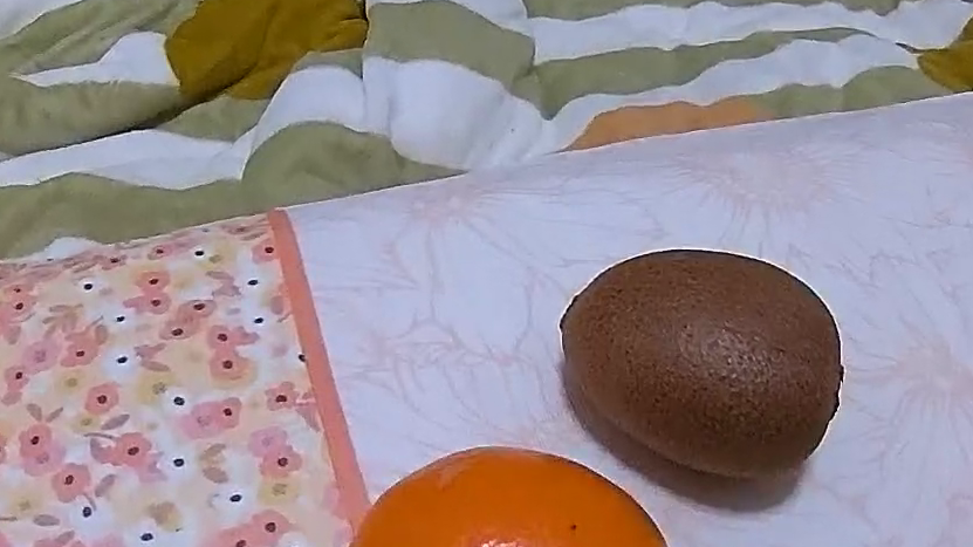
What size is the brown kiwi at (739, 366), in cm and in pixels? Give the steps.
Real size: about 6.1 cm
Edges: (563, 340), (841, 381)
Apparent size = sqrt((841 - 563)^2 + (381 - 340)^2) = 281 px
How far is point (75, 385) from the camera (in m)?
0.192
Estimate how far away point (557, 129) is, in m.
0.556
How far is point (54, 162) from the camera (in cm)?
49.6
